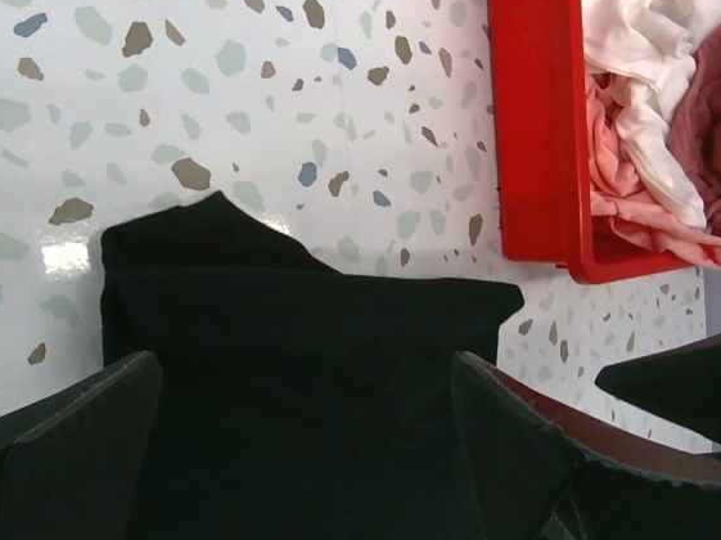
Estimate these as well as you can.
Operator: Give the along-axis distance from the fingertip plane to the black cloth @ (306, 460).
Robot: Around 31 mm to go.
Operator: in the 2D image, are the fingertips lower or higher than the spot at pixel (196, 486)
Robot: In the 2D image, the fingertips appear higher than the spot at pixel (196, 486).
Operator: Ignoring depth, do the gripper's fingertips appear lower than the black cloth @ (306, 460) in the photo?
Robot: No.
